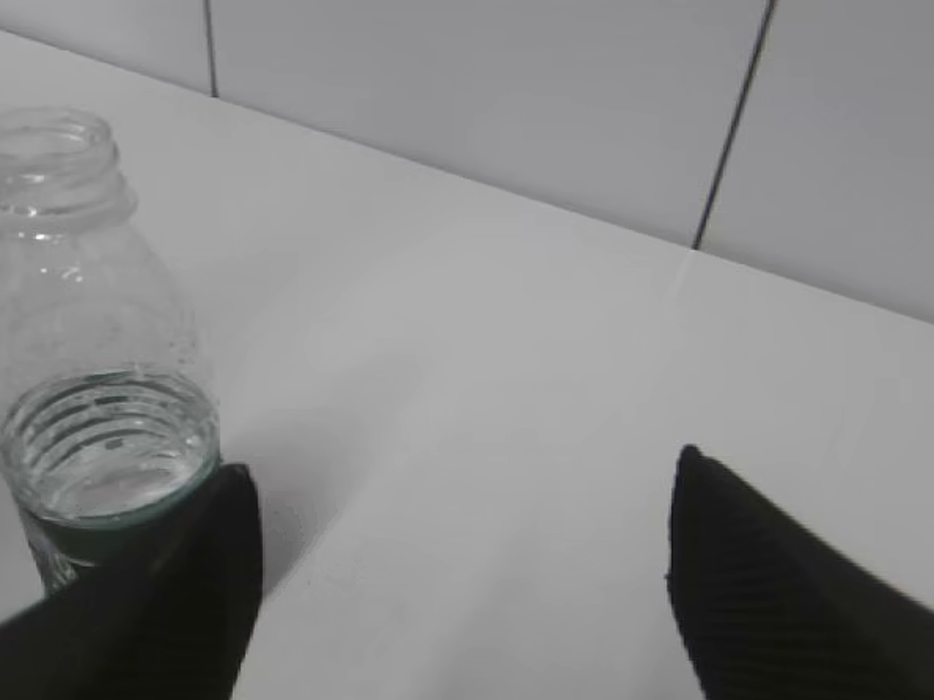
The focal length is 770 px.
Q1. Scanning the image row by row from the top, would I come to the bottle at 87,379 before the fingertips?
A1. Yes.

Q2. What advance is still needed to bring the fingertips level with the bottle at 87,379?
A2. Approximately 8.3 centimeters.

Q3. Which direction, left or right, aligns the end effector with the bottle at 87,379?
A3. It's left for the bottle at 87,379.

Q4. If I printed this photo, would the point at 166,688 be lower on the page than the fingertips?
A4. Yes.

